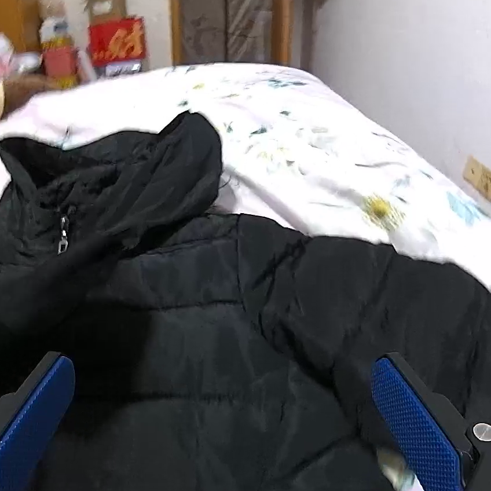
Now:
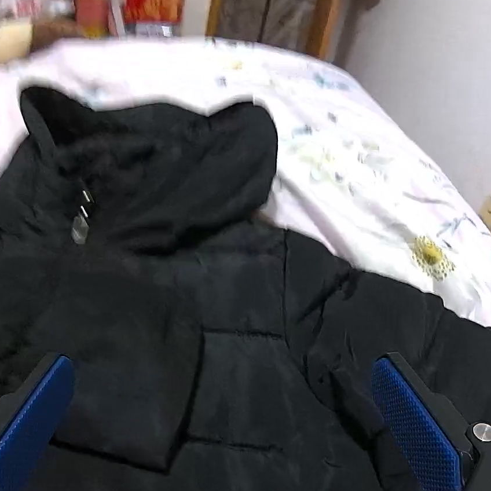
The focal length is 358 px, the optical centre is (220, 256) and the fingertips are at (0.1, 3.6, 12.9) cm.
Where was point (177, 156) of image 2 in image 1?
[136, 172]
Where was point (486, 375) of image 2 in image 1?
[445, 307]
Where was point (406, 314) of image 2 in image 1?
[354, 265]
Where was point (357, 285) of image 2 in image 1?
[305, 249]
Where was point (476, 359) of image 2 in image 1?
[432, 295]
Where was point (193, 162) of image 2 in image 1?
[148, 175]
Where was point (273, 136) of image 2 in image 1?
[214, 138]
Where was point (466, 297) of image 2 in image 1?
[420, 240]
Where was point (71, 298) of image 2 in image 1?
[58, 304]
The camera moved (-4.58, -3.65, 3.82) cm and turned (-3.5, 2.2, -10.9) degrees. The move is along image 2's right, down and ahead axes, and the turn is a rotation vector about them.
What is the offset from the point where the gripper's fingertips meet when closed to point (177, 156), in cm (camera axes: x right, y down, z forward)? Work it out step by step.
Same point in image 1: (136, 172)
Lens distortion: small
Corrected for the turn = (136, 172) rotated by (3.5, -2.2, 10.9) degrees = (140, 132)
Disparity in x = 140 − 177 = -37 px
Pixels from centre = 140 − 220 = -80 px
Depth = (focal length × move right − pixels from centre × move ahead) / disparity = (358 × (-4.58) − (-80) × 3.82) / (-37) = (-1639.64 − (-305.6)) / (-37) = -1334.04 / (-37) = 36.1 cm
Right of the camera ≈ -4.5 cm
Down from the camera ≈ -10.5 cm
From the fingertips = (right, down, depth) − fingertips = (-4.5, -10.5, 36.1) − (0.1, 3.6, 12.9) = (-4.6, -14.1, 23.2) cm
Between the fingers? no
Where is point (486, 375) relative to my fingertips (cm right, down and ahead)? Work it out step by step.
Same point in image 1: (445, 307)
Lens distortion: too large to triangulate
Depth by eye ≈ 20.1 cm
Right of the camera ≈ 19.8 cm
Down from the camera ≈ 8.9 cm
From the fingertips = (right, down, depth) − fingertips = (19.8, 8.9, 20.1) − (0.1, 3.6, 12.9) = (19.7, 5.3, 7.2) cm
Between the fingers? no
